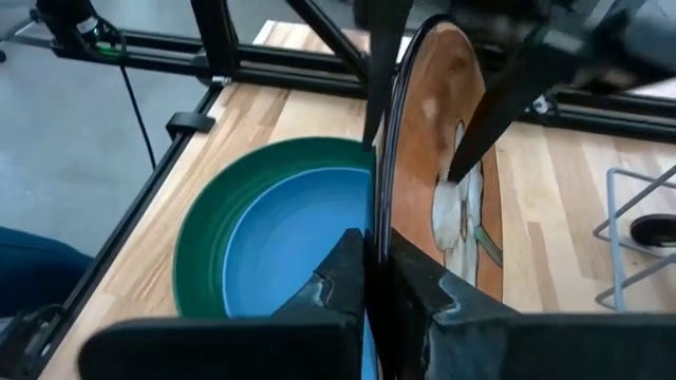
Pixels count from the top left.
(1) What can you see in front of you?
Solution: My black gripper is over a wooden tabletop with a plate held on its edge, a blue plate on a green one, and part of a wire rack at the right.
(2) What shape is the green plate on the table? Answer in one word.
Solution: Round
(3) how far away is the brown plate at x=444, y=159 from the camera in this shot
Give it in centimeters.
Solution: I'd estimate 15.8 centimeters.
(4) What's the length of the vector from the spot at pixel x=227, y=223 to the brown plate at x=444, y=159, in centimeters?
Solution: Just about 22.2 centimeters.
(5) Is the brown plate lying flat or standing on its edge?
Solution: The brown plate is standing on its edge.
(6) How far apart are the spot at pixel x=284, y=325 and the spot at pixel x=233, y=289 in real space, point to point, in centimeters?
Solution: Somewhere around 27.4 centimeters.
